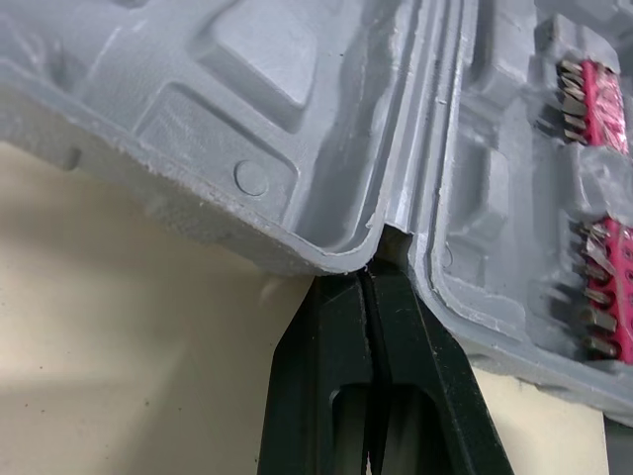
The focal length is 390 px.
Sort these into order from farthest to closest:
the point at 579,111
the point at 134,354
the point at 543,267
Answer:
the point at 579,111 > the point at 543,267 > the point at 134,354

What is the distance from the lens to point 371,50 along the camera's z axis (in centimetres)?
11.2

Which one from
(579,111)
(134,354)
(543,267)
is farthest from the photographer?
(579,111)

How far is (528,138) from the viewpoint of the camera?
0.136 m

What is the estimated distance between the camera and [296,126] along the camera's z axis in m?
0.096

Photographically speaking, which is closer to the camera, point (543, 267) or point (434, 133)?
point (434, 133)

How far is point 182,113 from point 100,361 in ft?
0.173

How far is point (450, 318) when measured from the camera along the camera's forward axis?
0.260ft

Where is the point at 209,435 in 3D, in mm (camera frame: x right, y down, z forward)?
(-22, 40, 77)

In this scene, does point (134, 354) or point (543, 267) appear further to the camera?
point (543, 267)

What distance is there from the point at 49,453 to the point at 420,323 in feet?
0.229

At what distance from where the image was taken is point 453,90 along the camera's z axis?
0.340 ft

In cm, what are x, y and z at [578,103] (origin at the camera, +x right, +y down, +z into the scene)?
(9.9, -5.1, 14.5)

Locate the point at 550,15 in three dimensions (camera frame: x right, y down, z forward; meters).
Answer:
(0.103, -0.097, 0.169)

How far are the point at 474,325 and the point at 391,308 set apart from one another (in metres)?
0.024

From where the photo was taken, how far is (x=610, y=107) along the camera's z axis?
0.147m

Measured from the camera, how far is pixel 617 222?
0.122 m

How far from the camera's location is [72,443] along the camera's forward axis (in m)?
0.070

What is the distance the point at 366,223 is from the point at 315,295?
0.018 metres

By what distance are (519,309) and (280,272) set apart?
0.193 ft

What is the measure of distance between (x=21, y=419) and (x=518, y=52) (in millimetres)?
169

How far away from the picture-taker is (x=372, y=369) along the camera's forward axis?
2.37 inches
